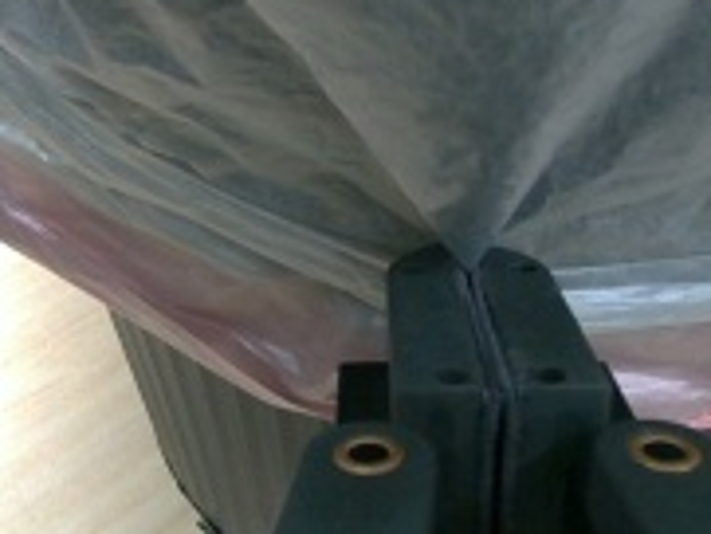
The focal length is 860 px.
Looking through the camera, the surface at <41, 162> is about 0.116 meters away.
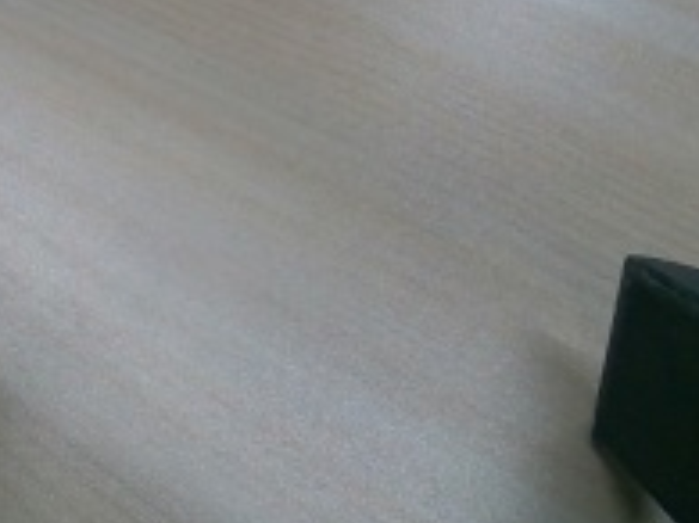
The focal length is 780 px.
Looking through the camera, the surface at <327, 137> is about 0.127 meters away.
